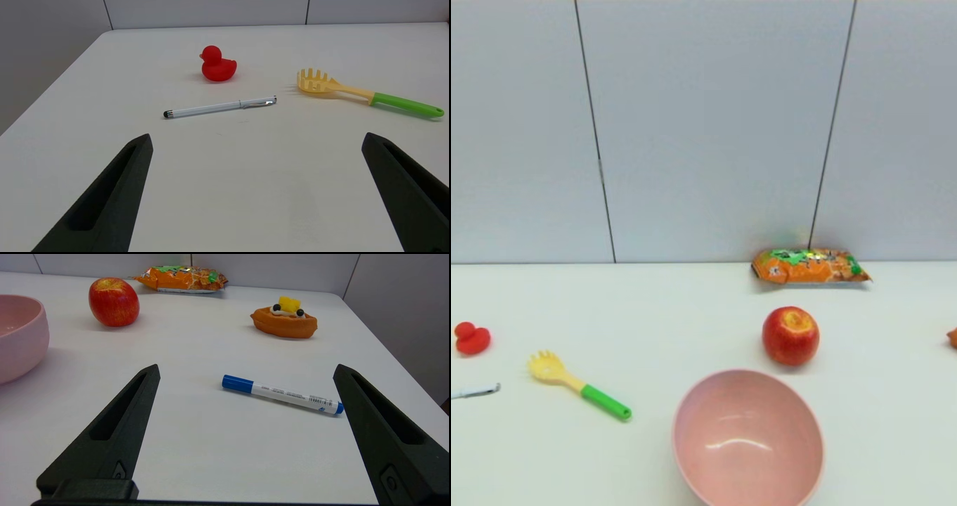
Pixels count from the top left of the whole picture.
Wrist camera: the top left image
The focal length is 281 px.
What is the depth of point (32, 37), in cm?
57.9
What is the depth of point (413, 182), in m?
0.089
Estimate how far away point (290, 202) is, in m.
0.236
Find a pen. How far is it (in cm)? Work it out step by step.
Pixel: (220, 107)
Endpoints: (163, 115), (276, 100)
Span in the image = √((276 − 163)² + (115 − 100)²) = 114 px
Physical span ≈ 14.0 cm
Depth = focal length × physical span ÷ span in the image = 281 × 14.0 ÷ 114 = 34.5 cm
